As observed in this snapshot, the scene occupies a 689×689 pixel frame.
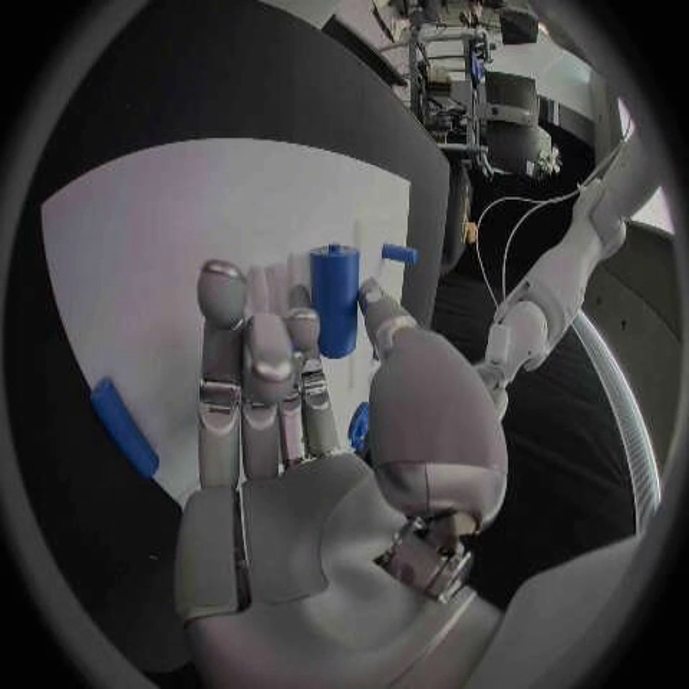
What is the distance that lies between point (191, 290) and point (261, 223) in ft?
0.185

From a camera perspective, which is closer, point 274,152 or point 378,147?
point 274,152

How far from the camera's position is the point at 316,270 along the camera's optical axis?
13.0 centimetres

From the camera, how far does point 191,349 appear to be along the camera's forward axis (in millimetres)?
96

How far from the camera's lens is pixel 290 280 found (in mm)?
144

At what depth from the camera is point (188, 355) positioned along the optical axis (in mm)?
96

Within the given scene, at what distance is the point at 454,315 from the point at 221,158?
210.9cm

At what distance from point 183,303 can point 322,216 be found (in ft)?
0.390

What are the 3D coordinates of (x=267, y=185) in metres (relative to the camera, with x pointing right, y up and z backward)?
(-0.048, 0.084, -0.106)

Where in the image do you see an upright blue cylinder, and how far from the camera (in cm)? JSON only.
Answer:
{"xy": [333, 297], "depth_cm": 13.3}

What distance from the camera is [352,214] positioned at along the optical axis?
0.177 m

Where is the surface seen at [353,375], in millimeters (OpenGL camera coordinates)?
(19, -35, -270)

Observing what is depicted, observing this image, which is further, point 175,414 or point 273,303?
point 273,303

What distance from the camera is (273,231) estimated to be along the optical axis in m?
0.120

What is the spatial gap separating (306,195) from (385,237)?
138mm

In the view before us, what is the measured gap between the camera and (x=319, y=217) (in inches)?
5.80

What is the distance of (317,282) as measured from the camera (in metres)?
0.133

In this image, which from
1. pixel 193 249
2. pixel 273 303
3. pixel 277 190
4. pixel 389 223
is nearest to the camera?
pixel 193 249
